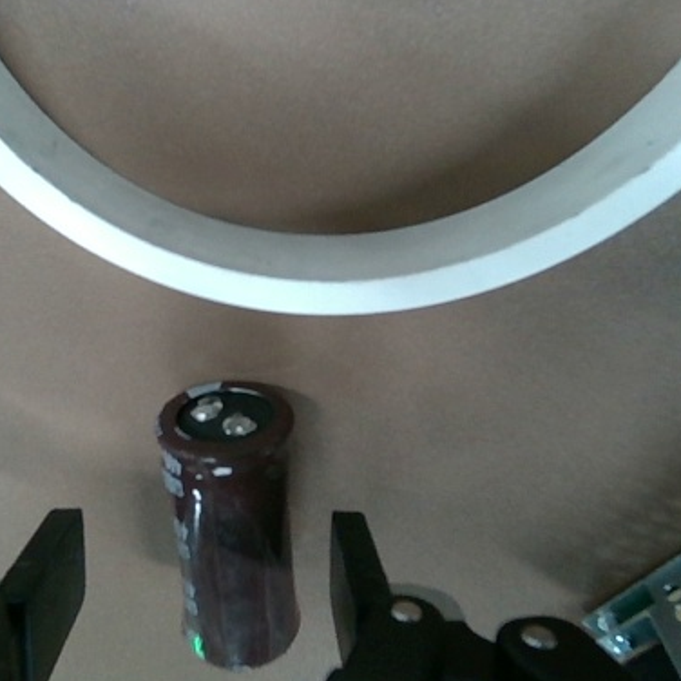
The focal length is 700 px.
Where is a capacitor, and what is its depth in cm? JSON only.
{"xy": [229, 524], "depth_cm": 14.4}
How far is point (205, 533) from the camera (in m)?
0.14
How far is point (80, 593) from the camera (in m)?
0.16
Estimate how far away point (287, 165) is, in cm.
14.1
